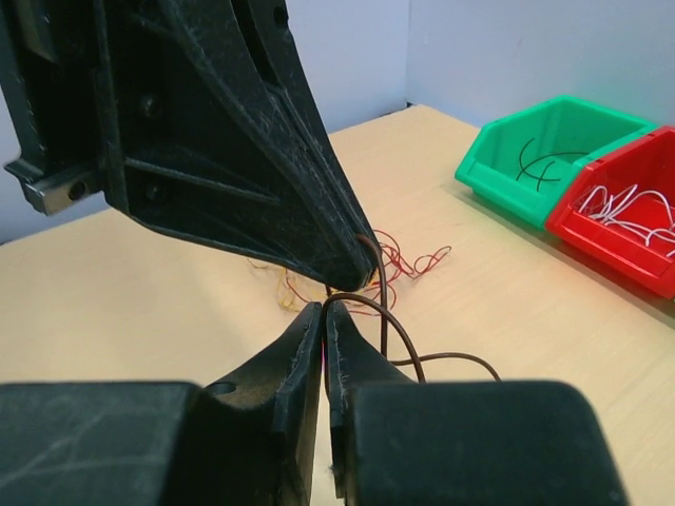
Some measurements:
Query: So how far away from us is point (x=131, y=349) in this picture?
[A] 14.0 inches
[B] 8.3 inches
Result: A
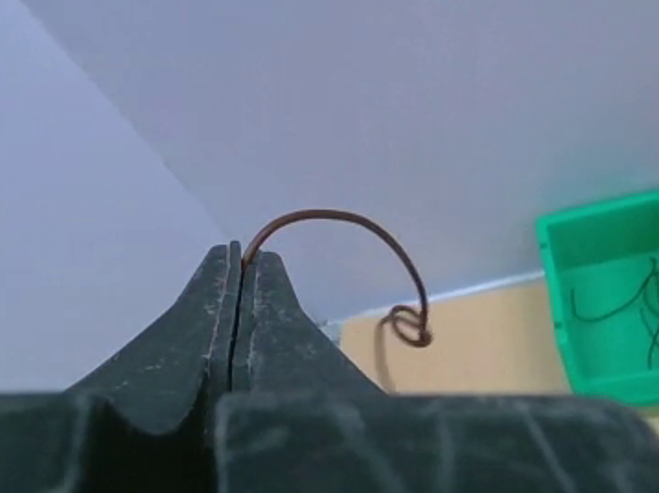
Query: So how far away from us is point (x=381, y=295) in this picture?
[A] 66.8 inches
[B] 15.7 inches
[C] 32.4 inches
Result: C
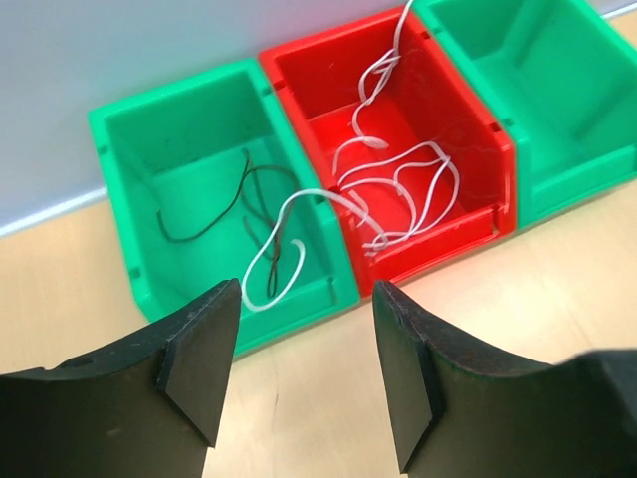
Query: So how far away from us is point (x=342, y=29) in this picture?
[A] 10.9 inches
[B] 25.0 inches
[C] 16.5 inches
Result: A
